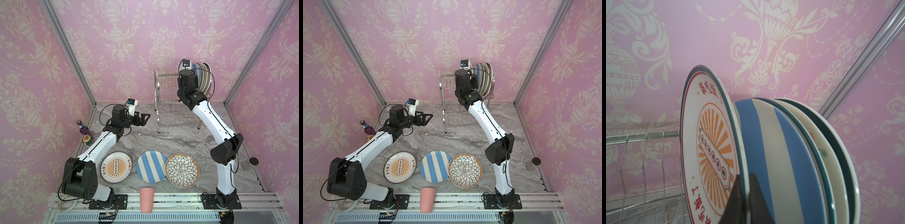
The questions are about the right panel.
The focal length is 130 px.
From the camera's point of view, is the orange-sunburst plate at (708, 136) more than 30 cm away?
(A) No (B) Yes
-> (A) No
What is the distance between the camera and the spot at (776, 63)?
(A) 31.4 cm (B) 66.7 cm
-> (A) 31.4 cm
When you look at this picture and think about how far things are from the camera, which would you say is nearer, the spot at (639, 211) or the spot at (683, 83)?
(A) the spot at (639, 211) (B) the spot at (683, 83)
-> (B) the spot at (683, 83)
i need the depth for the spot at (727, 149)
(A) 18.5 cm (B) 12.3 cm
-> (B) 12.3 cm
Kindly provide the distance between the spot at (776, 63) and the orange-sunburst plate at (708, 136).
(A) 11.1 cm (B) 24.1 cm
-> (B) 24.1 cm
